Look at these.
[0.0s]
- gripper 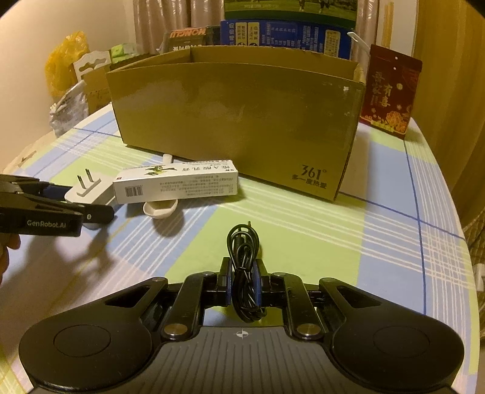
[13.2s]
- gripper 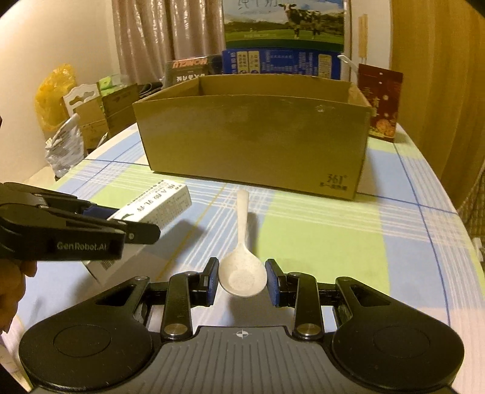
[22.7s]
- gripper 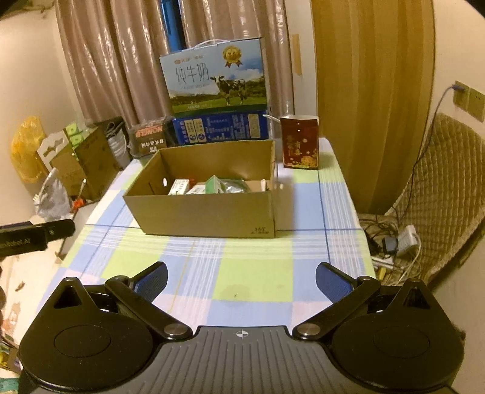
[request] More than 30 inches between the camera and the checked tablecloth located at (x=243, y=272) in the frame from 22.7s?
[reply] no
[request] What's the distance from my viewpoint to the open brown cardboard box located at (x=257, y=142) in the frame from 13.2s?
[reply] 11.1 inches
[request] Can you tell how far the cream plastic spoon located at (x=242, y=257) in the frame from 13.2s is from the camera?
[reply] 5.7 inches
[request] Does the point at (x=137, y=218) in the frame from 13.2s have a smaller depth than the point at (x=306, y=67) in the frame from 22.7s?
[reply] yes
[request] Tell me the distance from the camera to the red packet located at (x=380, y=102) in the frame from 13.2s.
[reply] 15.1 inches
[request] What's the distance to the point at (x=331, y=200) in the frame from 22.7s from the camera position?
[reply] 21.8 inches
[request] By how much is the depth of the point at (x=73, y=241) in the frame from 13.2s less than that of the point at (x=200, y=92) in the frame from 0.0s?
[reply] 4.6 inches
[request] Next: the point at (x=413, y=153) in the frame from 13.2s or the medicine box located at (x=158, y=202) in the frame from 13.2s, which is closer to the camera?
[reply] the medicine box located at (x=158, y=202) in the frame from 13.2s
